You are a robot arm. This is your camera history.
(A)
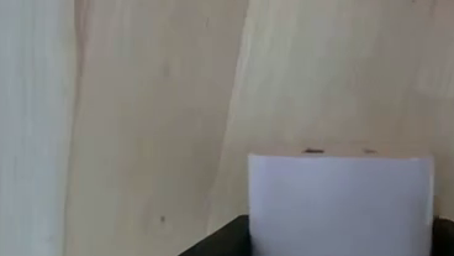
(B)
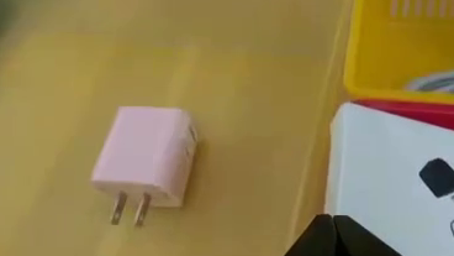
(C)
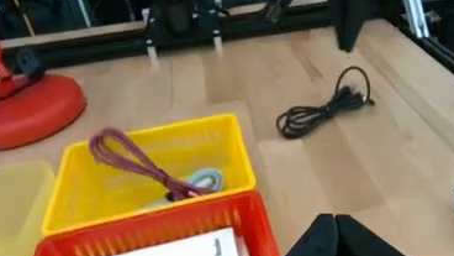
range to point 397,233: 29.9 cm
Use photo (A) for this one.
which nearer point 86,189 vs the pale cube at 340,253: the pale cube at 340,253
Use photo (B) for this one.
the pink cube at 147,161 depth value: 19.4 cm
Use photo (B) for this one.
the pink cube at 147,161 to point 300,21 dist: 11.2 cm
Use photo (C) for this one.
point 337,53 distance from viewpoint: 60.6 cm
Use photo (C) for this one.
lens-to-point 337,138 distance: 42.2 cm
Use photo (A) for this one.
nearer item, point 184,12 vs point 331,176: point 331,176
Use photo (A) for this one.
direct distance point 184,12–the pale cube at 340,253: 7.4 cm
